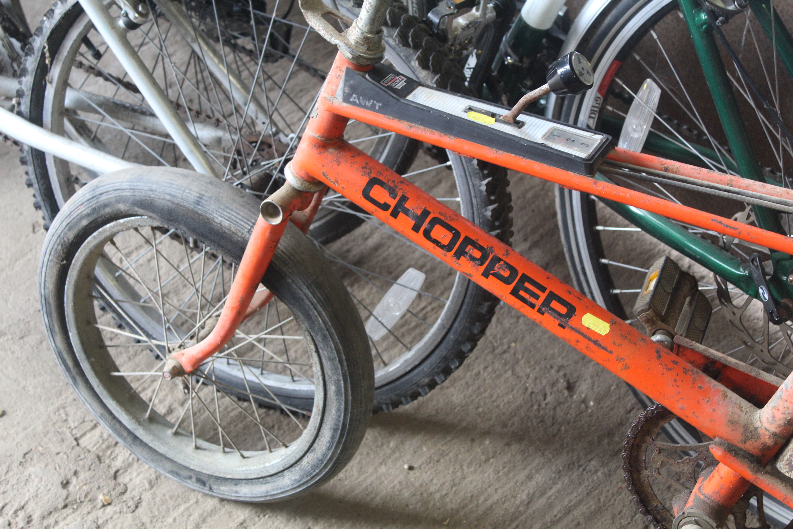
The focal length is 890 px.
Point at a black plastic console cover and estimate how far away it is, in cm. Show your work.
Pixel: (474, 119)
Edges: (341, 83), (603, 157)
Size in pixels = sqrt((603 - 341)^2 + (157 - 83)^2) = 272 px
Actual size ≈ 29.4 cm
Depth = focal length * actual size / size in pixels = 890 * 29.4 / 272 = 96.2 cm
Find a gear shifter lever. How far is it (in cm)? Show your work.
Pixel: (558, 82)
Edges: (501, 119), (588, 62)
Size in pixels = sqrt((588 - 501)^2 + (119 - 62)^2) = 104 px
Actual size ≈ 10.5 cm
Depth = focal length * actual size / size in pixels = 890 * 10.5 / 104 = 89.9 cm
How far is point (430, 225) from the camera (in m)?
1.03
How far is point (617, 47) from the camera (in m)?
1.26
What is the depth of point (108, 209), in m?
1.17
